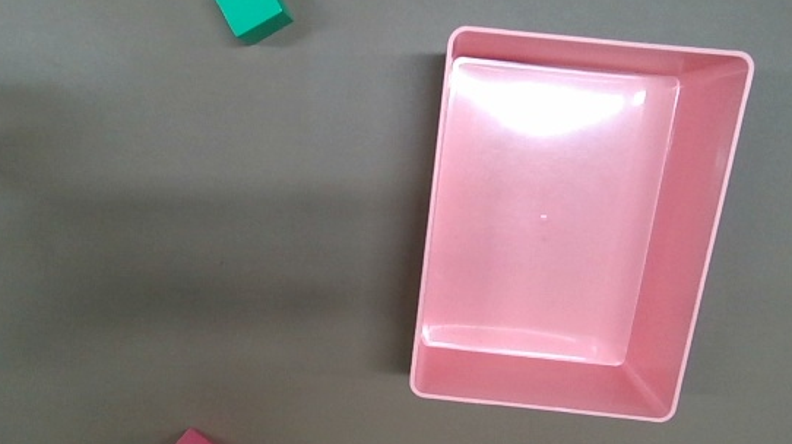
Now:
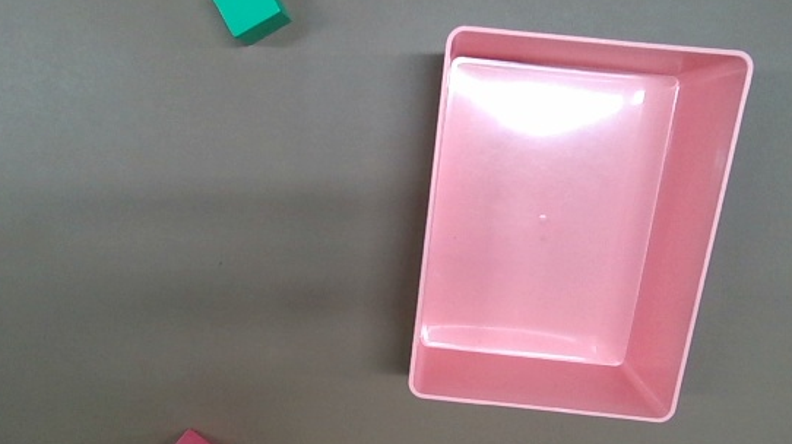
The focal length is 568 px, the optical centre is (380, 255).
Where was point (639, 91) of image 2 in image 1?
[640, 91]
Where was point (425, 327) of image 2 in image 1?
[426, 327]
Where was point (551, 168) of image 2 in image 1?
[552, 168]
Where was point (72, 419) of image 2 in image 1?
[73, 418]
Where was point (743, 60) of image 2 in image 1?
[744, 61]
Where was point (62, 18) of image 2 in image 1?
[64, 17]
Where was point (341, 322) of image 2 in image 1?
[342, 321]
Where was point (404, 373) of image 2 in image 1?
[405, 372]
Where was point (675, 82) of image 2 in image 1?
[676, 83]
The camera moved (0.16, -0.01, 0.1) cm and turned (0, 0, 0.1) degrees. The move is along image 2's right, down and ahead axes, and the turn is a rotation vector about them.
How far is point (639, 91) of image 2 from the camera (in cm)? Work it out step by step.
Match in image 1: (640, 91)
Lens distortion: small
Corrected for the turn = (640, 91) rotated by (0, 0, -0.1) degrees = (640, 91)
Shift in x = 640 - 639 = 1 px, too small to triangulate
Depth: about 53.9 cm
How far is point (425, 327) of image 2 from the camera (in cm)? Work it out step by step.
Match in image 1: (426, 327)
Lens distortion: small
Corrected for the turn = (426, 327) rotated by (0, 0, -0.1) degrees = (426, 327)
Shift in x = 426 - 425 = 1 px, too small to triangulate
Depth: about 61.0 cm
